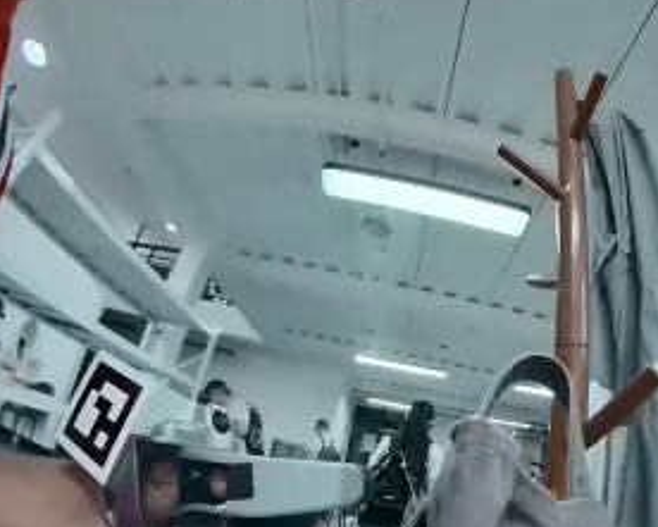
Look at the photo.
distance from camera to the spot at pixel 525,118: 1.1 m
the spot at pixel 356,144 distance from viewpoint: 1.5 m
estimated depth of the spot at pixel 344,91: 1.3 m
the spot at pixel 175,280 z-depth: 2.1 m
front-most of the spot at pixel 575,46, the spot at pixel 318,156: the spot at pixel 575,46
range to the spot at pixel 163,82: 1.5 m
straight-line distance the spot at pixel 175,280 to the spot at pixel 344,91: 1.3 m
